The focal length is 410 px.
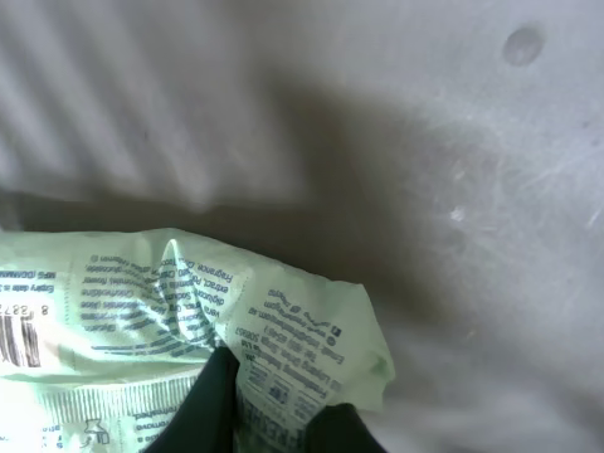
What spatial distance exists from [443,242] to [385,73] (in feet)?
0.130

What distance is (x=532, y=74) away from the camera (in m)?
0.083

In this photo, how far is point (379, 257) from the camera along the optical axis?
98 mm

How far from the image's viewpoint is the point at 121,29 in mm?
82

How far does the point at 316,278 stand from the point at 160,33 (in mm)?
61

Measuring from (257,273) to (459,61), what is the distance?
0.058 meters

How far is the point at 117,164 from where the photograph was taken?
93 millimetres

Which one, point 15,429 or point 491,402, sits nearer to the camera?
point 15,429

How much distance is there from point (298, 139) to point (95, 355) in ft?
0.216

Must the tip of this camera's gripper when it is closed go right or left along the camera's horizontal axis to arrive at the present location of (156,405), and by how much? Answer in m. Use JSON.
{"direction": "left", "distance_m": 0.023}

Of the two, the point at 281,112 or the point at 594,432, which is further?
the point at 594,432

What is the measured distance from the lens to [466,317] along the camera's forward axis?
10.3cm

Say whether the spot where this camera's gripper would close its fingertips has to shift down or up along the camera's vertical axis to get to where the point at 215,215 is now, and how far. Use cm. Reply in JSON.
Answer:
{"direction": "up", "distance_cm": 3.7}

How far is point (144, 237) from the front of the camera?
93mm

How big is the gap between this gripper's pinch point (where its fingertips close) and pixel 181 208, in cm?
4.3

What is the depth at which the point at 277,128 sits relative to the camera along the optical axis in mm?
89

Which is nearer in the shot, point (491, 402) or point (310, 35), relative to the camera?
point (310, 35)

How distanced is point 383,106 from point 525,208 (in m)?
0.039

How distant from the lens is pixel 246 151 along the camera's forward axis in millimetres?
91

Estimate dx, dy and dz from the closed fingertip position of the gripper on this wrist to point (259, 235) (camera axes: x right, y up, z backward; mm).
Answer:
(-1, 32, -3)

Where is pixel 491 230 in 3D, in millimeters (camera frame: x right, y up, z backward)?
(42, -1, -95)

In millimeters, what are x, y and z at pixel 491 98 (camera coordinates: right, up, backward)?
(38, 26, -85)

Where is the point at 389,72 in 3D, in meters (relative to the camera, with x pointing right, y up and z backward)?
(0.017, 0.031, -0.084)

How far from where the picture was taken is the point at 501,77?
0.275 feet

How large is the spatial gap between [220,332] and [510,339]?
0.233ft
